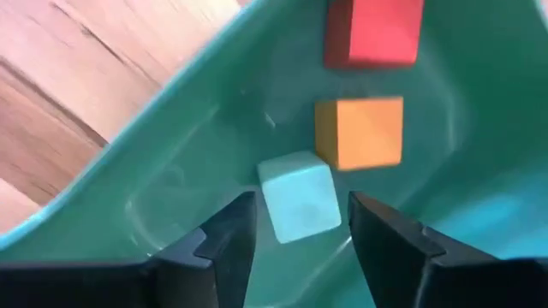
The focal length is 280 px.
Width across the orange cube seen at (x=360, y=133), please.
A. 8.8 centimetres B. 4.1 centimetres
B.
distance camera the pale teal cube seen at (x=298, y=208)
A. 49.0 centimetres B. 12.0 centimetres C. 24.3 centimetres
B.
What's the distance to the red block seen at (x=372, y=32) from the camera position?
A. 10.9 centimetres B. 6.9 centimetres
A.
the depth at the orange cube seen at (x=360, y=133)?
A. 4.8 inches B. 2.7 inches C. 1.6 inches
A.
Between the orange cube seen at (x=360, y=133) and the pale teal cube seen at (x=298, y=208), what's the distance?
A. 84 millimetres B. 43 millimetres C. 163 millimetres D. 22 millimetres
B.
